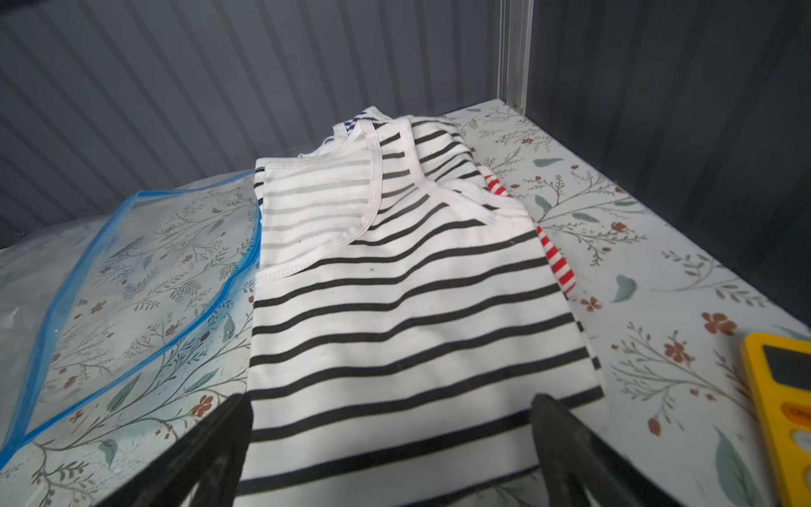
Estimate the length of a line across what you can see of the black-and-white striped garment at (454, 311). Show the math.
Actual size ≈ 18.9 cm
Edges: (254, 311), (570, 311)
Size in the image = 570 − 254 = 316 px
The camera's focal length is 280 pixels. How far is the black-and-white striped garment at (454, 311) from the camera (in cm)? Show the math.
Depth = focal length × actual size / size in the image = 280 × 18.9 / 316 = 16.7 cm
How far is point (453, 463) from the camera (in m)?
0.12
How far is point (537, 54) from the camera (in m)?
0.44
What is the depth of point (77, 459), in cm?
21.3
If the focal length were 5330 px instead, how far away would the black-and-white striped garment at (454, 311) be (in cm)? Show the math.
Depth = focal length × actual size / size in the image = 5330 × 18.9 / 316 = 318.8 cm
